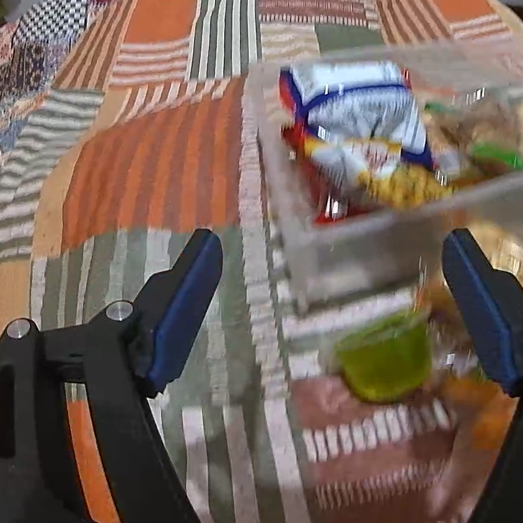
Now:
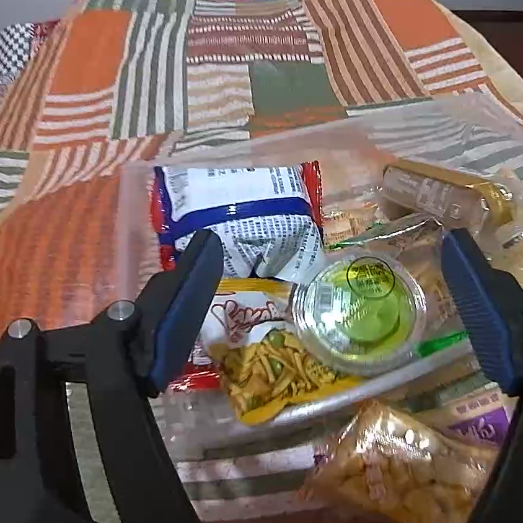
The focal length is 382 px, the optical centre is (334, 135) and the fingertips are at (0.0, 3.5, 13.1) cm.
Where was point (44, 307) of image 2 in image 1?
[139, 205]
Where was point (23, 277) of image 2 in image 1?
[111, 183]
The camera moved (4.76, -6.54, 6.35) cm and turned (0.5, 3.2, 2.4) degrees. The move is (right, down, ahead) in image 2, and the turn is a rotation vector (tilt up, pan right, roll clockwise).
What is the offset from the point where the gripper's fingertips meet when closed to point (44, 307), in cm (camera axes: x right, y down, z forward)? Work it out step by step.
In image 1: (139, 205)
Lens distortion: too large to triangulate
Depth ≈ 18.8 cm
Right of the camera ≈ -20.3 cm
Down from the camera ≈ 12.0 cm
Offset = (right, down, depth) - fingertips = (-20.3, 12.0, 18.8) - (0.0, 3.5, 13.1) = (-20.3, 8.5, 5.7) cm
Would closing now pinch that exact spot? no
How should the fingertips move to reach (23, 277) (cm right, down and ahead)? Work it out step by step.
In image 1: (111, 183)
Lens distortion: too large to triangulate
Depth ≈ 20.2 cm
Right of the camera ≈ -23.7 cm
Down from the camera ≈ 10.8 cm
Offset = (right, down, depth) - fingertips = (-23.7, 10.8, 20.2) - (0.0, 3.5, 13.1) = (-23.7, 7.3, 7.1) cm
Would closing now pinch that exact spot? no
